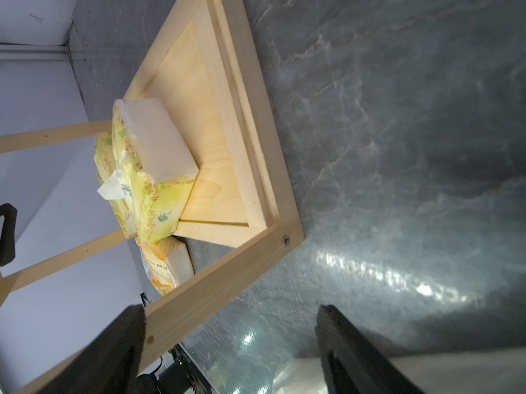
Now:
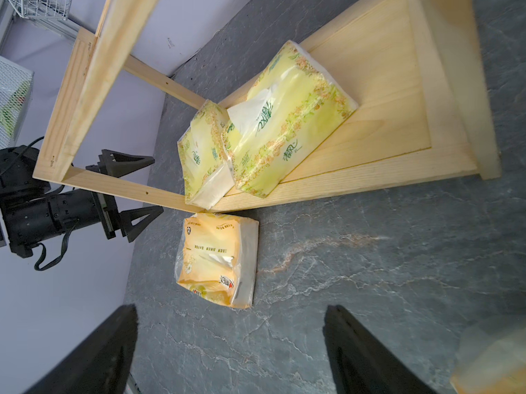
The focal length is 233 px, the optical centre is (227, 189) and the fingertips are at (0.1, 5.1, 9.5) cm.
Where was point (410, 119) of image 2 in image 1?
[234, 192]
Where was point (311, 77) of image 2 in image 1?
[137, 173]
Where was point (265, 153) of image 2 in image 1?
[143, 228]
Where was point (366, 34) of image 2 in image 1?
[184, 75]
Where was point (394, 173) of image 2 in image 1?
[235, 240]
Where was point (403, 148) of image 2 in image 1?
[236, 218]
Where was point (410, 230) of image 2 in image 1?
[263, 281]
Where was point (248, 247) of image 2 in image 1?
[178, 267]
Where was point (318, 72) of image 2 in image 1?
[141, 168]
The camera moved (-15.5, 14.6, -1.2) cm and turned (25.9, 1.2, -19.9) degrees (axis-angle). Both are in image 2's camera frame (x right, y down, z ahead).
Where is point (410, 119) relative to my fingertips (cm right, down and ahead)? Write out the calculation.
Same point in image 1: (234, 192)
Lens distortion: small
Without the rotation = (234, 192) rotated by (-25.9, -1.2, 19.9) degrees = (208, 305)
Shift in x = 208 − 410 = -202 px
Pixels from centre = 208 − 227 = -19 px
Depth = (focal length × move right − pixels from centre × move ahead) ÷ shift = (233 × (-15.5) − (-19) × (-1.2)) ÷ (-202) = (-3611.5 − 22.8) ÷ (-202) = -3634.3 ÷ (-202) = 18.0 cm
Right of the camera ≈ 14.2 cm
Down from the camera ≈ -5.1 cm
Offset = (right, down, depth) − fingertips = (14.2, -5.1, 18.0) − (0.1, 5.1, 9.5) = (14.1, -10.2, 8.5) cm
Between the fingers? no
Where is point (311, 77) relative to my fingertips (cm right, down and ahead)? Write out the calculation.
Same point in image 1: (137, 173)
Lens distortion: small
Without the rotation = (137, 173) rotated by (-25.9, -1.2, 19.9) degrees = (120, 247)
Shift in x = 120 − 311 = -191 px
Pixels from centre = 120 − 227 = -107 px
Depth = (focal length × move right − pixels from centre × move ahead) ÷ shift = (233 × (-15.5) − (-107) × (-1.2)) ÷ (-191) = (-3611.5 − 128.4) ÷ (-191) = -3739.9 ÷ (-191) = 19.6 cm
Right of the camera ≈ 7.1 cm
Down from the camera ≈ -8.8 cm
Offset = (right, down, depth) − fingertips = (7.1, -8.8, 19.6) − (0.1, 5.1, 9.5) = (7.0, -13.9, 10.1) cm
Between the fingers? no
